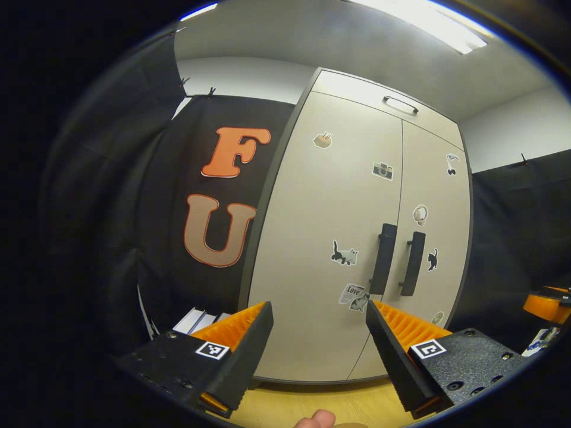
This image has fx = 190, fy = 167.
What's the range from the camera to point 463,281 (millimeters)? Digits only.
300
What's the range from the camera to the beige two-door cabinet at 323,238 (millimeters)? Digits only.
342
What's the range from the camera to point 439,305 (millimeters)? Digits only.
305
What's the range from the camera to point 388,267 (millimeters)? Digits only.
302
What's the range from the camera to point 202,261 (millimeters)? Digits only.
762
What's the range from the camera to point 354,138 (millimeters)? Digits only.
372
